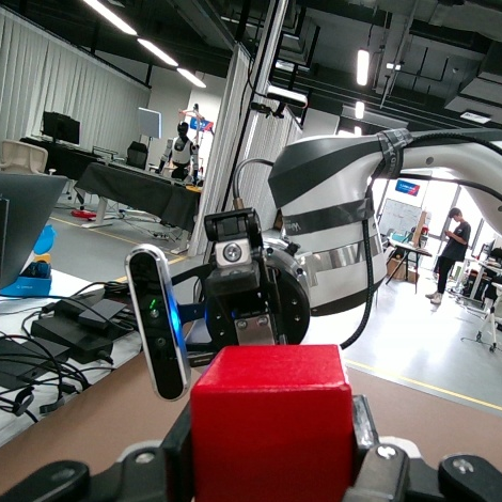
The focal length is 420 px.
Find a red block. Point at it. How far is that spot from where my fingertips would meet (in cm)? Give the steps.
Where the fingertips would meet: at (278, 417), depth ≈ 16.4 cm
Red block: at (271, 427), depth ≈ 12.7 cm
Ahead = object depth - fingertip depth = 12.7 - 16.4 = -3.7 cm
Right of the fingertips ≈ 0.0 cm
Down from the fingertips ≈ -1.1 cm
Straight-line distance = sqrt(ahead^2 + right^2 + down^2) = sqrt((-3.7)^2 + 0.0^2 + (-1.1)^2) = 3.9 cm
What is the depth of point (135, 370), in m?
0.962
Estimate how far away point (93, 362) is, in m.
0.951
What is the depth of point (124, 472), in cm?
10.9
